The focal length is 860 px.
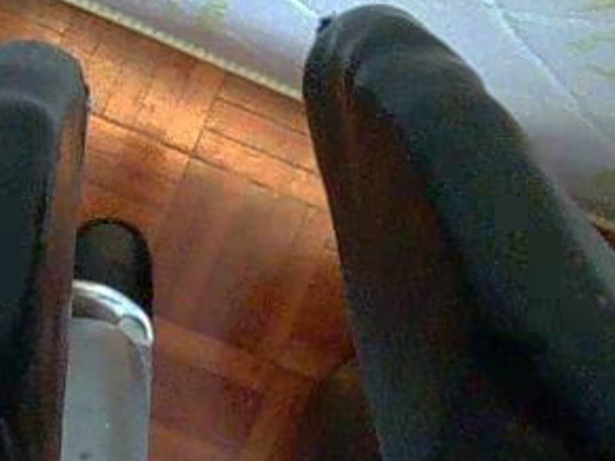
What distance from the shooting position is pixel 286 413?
72.3 cm

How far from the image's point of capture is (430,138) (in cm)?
7.5

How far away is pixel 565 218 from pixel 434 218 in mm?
10

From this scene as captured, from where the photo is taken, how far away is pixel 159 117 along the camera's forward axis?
0.669 m

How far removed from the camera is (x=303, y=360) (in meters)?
0.720

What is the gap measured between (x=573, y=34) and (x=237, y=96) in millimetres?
422

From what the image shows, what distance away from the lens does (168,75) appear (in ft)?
2.185

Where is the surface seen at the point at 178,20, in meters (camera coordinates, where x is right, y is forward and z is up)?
(-0.085, 0.556, 0.140)

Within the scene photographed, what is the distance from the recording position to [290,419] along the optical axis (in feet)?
2.377

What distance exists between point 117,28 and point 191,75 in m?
0.069

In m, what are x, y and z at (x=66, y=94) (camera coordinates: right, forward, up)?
(-0.026, 0.091, 0.015)

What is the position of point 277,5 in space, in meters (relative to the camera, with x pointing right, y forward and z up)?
(-0.014, 0.401, 0.107)

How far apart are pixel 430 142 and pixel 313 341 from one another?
0.654 meters

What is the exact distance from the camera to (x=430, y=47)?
3.64 inches

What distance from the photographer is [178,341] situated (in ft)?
2.289

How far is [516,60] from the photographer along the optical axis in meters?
0.340
